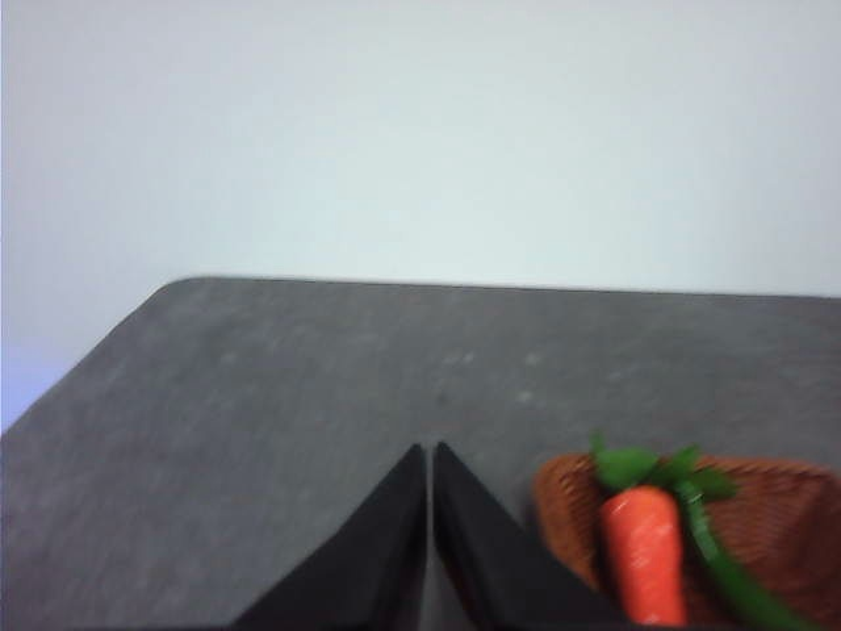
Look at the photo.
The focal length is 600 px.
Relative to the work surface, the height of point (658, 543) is 6.4 cm.
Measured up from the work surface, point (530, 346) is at 0.0 cm.
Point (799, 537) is 2.9 cm above the work surface.
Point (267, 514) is 0.0 cm above the work surface.
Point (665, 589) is 5.3 cm above the work surface.
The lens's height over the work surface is 30.1 cm.
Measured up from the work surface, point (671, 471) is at 7.0 cm.
